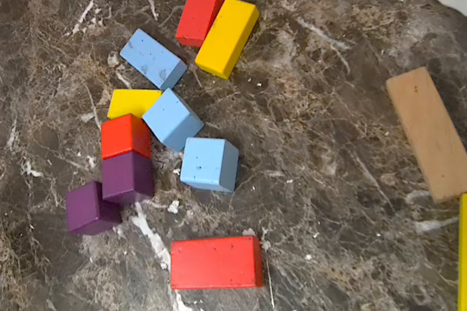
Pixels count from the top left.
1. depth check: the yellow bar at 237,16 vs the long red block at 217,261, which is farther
The yellow bar.
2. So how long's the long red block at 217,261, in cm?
~6.2 cm.
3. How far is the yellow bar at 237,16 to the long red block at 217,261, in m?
~0.175 m.
